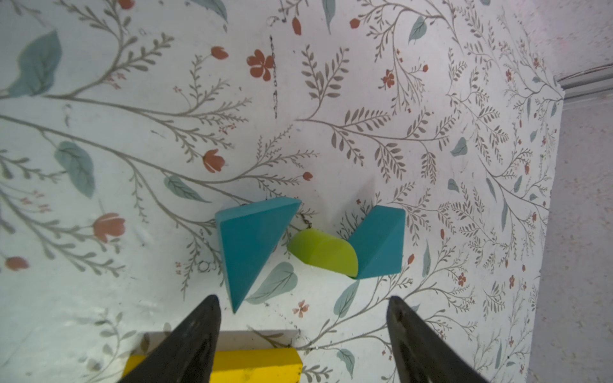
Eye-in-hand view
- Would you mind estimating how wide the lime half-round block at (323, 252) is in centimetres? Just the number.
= 1.7
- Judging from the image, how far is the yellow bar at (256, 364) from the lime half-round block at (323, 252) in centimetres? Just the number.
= 6.9
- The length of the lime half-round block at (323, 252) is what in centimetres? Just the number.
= 4.2
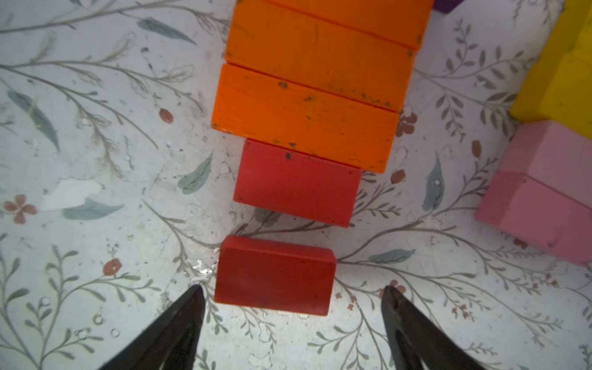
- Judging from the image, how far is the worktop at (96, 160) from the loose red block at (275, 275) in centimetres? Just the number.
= 11.1
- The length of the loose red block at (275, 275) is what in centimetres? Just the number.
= 6.0
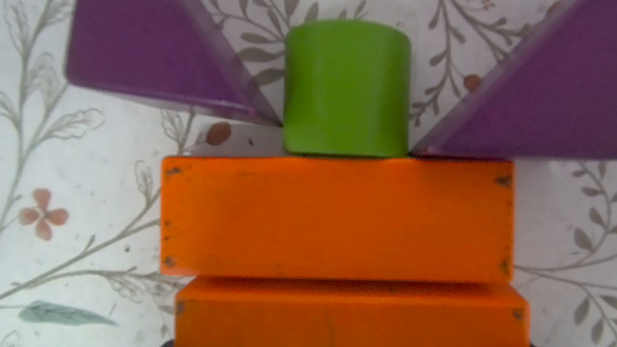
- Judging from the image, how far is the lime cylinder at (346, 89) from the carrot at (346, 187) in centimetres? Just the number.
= 2.2
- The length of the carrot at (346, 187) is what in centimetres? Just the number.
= 8.8
